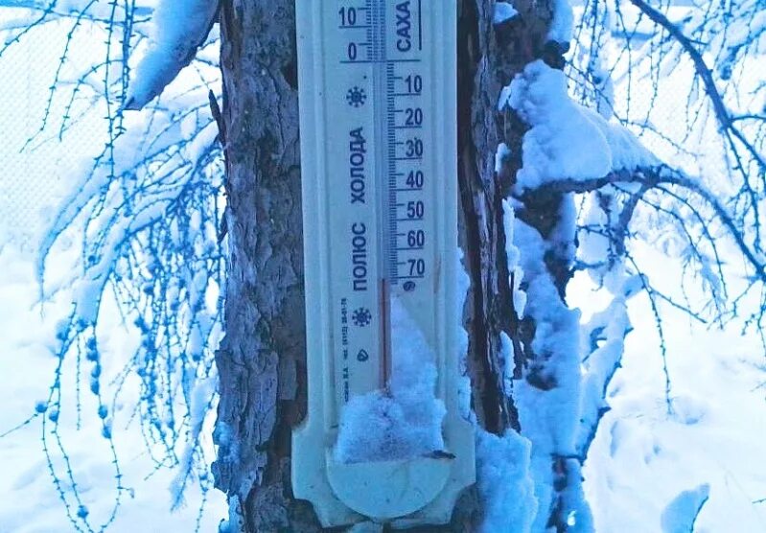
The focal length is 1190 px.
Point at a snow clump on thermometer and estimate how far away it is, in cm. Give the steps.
Pixel: (398, 404)
Edges: (375, 459), (421, 331)
Span in pixels = sqrt((421 - 375)^2 + (459 - 331)^2) = 136 px
Actual span ≈ 8.0 cm
Depth = focal length * actual span / span in pixels = 1190 * 8.0 / 136 = 70.0 cm
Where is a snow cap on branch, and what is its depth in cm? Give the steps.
Pixel: (567, 131)
Edges: (503, 89), (636, 168)
Span in pixels = sqrt((636 - 503)^2 + (168 - 89)^2) = 155 px
Actual span ≈ 14.8 cm
Depth = focal length * actual span / span in pixels = 1190 * 14.8 / 155 = 113.6 cm
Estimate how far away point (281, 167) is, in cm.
69.9
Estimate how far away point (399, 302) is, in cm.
69.8
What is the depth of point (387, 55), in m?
0.685
